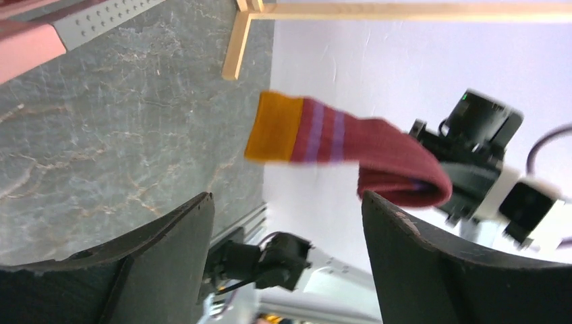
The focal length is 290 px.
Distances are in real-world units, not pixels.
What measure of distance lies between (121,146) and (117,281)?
22.9 centimetres

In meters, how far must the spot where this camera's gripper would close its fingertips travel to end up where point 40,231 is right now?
0.17

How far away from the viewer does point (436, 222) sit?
685 millimetres

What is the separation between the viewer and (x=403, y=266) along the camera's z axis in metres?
0.09

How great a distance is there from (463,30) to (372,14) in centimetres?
40.3

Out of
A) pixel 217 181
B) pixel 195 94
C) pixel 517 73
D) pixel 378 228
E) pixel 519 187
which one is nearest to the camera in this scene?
pixel 378 228

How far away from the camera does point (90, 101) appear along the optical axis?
224mm

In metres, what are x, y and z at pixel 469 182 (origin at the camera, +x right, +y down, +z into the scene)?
(0.171, 0.019, 0.277)

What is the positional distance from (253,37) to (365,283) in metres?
0.51

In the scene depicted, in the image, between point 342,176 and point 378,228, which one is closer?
point 378,228

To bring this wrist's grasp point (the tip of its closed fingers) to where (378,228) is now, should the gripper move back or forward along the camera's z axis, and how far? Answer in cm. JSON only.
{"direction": "back", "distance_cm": 3.0}

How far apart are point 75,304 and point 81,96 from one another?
214 millimetres

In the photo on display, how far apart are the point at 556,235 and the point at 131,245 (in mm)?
340

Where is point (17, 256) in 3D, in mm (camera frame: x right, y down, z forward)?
(-172, 59, 182)

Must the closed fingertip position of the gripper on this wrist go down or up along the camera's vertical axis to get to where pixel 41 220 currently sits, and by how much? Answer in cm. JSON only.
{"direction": "down", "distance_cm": 2.0}

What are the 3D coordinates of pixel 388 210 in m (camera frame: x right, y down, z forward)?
(0.038, 0.018, 0.113)

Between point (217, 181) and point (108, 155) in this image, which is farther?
point (217, 181)

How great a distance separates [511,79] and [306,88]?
501 mm

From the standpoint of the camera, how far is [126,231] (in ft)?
0.90

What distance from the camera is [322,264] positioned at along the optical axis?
47.3 cm

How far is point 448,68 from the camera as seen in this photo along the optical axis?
0.72 meters

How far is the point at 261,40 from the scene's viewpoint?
0.64 m

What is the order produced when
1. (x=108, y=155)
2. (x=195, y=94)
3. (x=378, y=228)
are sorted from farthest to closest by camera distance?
(x=195, y=94)
(x=108, y=155)
(x=378, y=228)

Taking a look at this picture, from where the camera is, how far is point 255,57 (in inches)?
24.34

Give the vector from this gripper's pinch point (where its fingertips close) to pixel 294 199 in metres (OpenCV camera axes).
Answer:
(0.012, 0.082, 0.657)

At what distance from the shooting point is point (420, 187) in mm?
214

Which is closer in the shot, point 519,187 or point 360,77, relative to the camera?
point 519,187
